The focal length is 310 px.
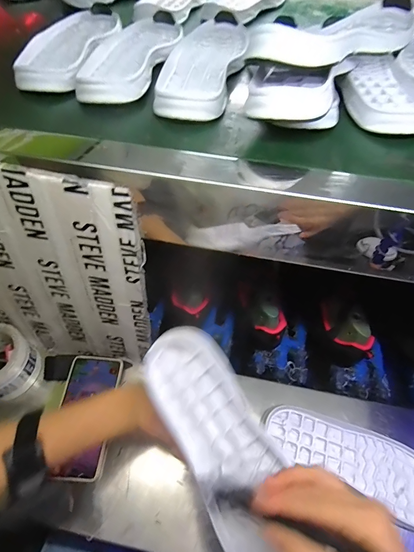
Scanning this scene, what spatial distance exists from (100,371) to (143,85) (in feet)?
1.345

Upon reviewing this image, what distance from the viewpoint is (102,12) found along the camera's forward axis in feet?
1.741

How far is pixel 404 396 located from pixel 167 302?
1.549 ft

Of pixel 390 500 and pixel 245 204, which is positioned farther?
pixel 245 204

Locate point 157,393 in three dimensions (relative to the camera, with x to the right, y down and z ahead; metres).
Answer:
(-0.055, 0.129, 0.346)

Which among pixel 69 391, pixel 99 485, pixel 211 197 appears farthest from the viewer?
pixel 211 197

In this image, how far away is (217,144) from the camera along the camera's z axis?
13.02 inches

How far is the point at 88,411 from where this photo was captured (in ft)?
1.174

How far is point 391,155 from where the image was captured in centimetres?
32.8

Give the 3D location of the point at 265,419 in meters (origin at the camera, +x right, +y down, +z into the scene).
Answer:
(0.088, 0.215, 0.471)

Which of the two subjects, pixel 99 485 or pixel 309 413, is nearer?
pixel 99 485

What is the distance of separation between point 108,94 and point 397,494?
622mm

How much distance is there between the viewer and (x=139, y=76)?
1.221 ft

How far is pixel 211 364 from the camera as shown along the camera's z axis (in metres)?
0.332

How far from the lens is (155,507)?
414 millimetres

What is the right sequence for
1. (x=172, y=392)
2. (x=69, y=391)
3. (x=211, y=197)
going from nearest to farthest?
(x=172, y=392)
(x=69, y=391)
(x=211, y=197)

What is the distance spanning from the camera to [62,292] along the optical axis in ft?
1.365

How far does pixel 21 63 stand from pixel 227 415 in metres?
0.481

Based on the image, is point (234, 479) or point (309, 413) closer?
point (234, 479)

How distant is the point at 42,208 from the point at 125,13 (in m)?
0.525

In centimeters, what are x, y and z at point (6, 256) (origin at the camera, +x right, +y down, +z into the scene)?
(-24.6, -2.5, 38.7)

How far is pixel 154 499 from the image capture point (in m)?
0.421

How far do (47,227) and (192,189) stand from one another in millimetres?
356
